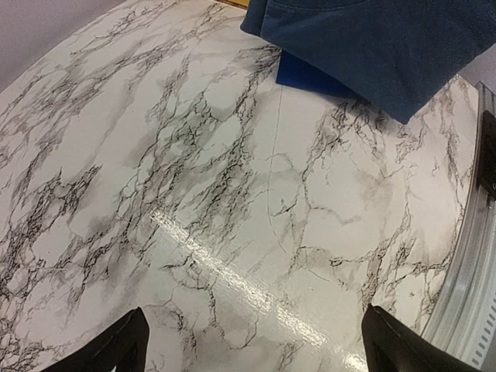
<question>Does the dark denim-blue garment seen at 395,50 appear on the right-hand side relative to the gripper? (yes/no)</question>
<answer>Yes.</answer>
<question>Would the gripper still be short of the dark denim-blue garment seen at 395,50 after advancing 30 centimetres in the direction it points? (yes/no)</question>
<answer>No.</answer>
